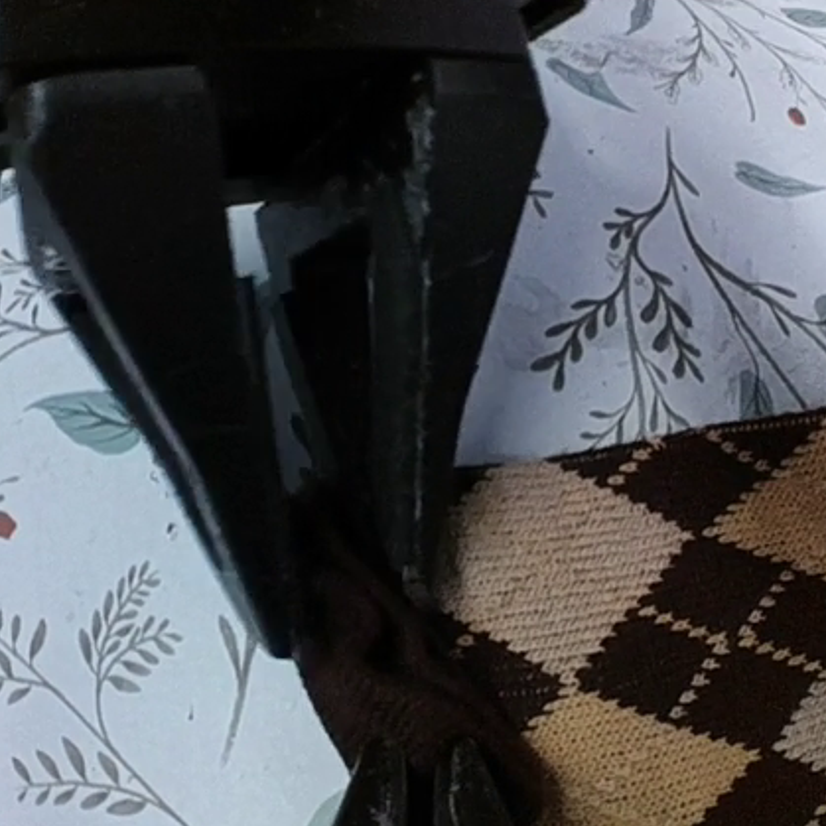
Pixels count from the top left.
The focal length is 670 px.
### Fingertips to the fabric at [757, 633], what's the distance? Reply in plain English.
The fabric at [757, 633] sits 5.8 cm from the gripper's fingertips.

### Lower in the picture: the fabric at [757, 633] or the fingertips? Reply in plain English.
The fingertips are lower in the picture.

